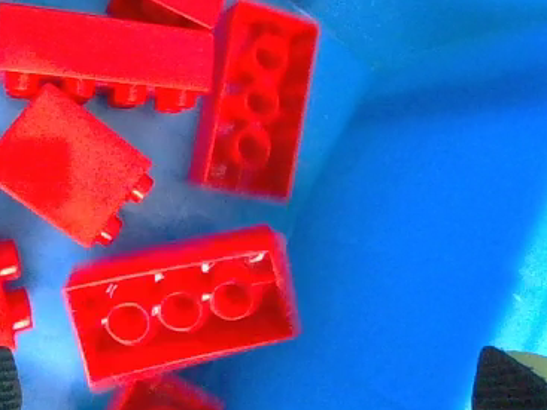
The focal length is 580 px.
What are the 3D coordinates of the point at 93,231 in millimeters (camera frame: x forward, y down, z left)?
(165, 8, 52)

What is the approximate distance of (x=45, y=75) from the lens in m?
0.159

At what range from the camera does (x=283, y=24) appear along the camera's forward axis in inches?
7.39

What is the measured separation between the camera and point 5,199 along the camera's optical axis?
0.605 ft

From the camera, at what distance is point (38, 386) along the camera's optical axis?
0.631ft

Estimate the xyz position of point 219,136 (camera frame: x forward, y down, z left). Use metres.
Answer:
(0.188, -0.022, 0.018)

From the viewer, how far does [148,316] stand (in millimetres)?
157

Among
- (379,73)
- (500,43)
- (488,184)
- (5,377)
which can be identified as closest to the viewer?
(5,377)

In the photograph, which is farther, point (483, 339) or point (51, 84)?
point (51, 84)

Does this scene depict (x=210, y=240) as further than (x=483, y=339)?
Yes

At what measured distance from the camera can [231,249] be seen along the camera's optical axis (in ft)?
0.523

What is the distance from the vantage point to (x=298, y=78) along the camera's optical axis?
19.4 centimetres

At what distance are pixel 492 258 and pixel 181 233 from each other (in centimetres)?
10.9

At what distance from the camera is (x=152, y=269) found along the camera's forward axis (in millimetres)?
153

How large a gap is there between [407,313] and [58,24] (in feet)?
0.405

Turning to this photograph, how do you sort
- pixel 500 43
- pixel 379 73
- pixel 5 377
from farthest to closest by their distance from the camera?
1. pixel 379 73
2. pixel 500 43
3. pixel 5 377

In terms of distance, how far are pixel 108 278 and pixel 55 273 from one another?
5.2cm

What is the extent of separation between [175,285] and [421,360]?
0.217 ft

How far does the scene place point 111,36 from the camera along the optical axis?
16.4 centimetres

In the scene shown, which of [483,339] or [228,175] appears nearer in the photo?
[483,339]

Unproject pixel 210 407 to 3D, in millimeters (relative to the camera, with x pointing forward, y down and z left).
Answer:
(186, 64, 20)

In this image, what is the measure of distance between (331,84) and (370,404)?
0.128 m

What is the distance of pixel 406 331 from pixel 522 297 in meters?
0.030
